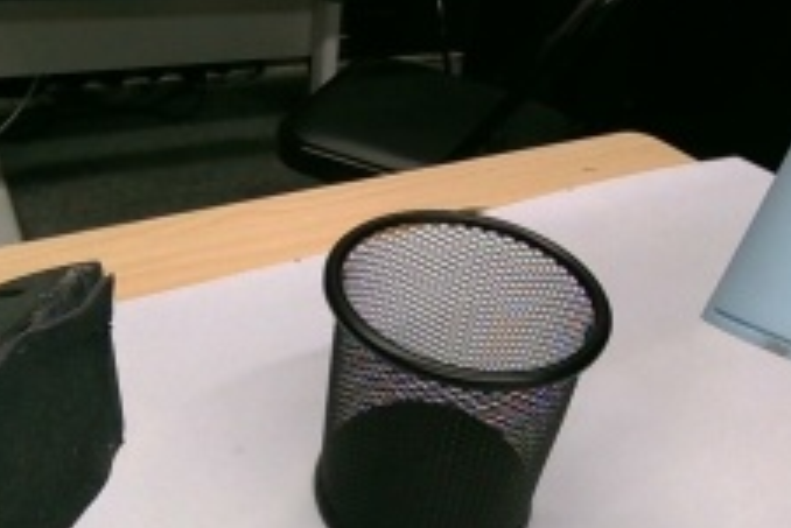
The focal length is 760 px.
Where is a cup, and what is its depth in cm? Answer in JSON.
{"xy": [470, 309], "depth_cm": 29.0}
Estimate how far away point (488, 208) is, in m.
0.48
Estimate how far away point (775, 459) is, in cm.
33.7
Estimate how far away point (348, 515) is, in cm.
26.1
